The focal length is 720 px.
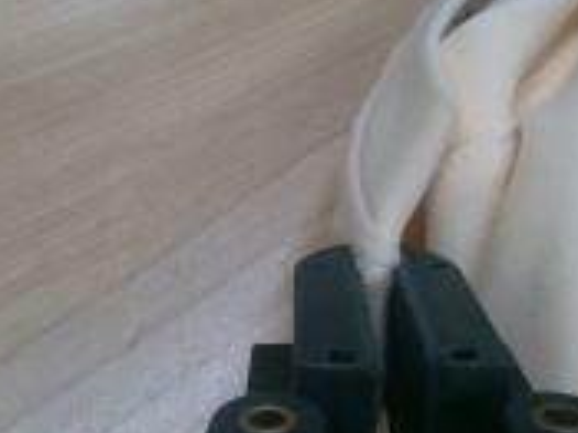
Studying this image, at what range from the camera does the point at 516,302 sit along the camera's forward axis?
0.370ft

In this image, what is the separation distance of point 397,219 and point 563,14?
0.195 feet

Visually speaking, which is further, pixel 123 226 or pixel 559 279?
pixel 123 226

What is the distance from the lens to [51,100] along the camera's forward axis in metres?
0.156

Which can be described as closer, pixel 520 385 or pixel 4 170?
pixel 520 385

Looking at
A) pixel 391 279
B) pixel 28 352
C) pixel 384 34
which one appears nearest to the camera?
pixel 391 279

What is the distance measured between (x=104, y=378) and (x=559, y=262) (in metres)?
0.080

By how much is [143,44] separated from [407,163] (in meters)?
0.079

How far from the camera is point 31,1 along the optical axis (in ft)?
0.556

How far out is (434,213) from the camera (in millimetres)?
127

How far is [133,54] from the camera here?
0.167 meters

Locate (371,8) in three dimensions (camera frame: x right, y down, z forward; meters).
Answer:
(0.022, -0.054, 0.191)

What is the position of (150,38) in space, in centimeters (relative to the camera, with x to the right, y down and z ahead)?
(-3.2, -4.1, 17.1)

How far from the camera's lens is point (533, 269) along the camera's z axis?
0.113 metres

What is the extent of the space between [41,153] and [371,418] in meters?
0.100

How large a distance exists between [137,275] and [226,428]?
0.073 metres

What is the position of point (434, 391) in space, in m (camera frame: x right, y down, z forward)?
(0.016, 0.019, 0.076)

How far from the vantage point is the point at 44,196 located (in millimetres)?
144

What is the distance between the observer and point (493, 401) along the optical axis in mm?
76

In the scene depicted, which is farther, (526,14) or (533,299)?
(526,14)

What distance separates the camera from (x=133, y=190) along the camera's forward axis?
0.486ft

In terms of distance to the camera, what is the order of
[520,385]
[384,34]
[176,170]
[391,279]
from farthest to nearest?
1. [384,34]
2. [176,170]
3. [391,279]
4. [520,385]

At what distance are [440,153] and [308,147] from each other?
4.7cm
